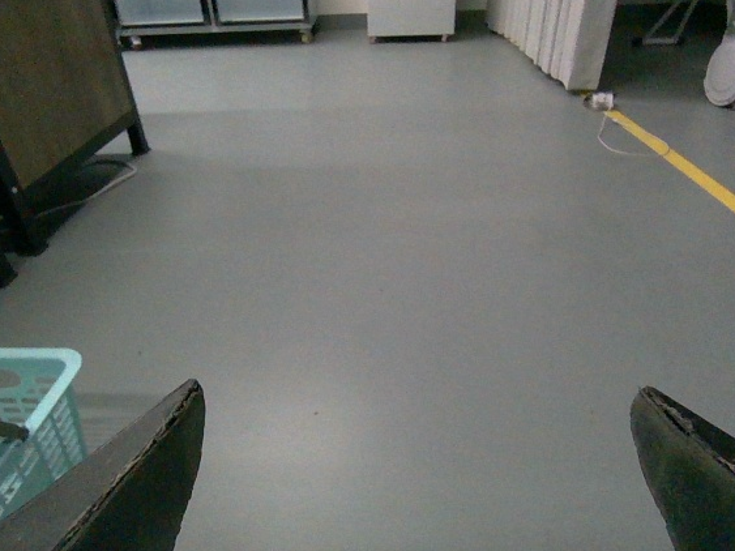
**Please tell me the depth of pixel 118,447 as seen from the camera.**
Approximately 7.7 centimetres

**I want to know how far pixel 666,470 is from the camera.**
Approximately 8.7 centimetres

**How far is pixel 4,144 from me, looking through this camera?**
Approximately 111.5 centimetres

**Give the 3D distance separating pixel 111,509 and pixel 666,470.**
Approximately 8.8 centimetres

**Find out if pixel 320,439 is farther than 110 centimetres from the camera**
No

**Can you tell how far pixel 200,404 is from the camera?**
Approximately 9.7 centimetres

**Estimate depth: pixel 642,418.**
Approximately 9.5 centimetres

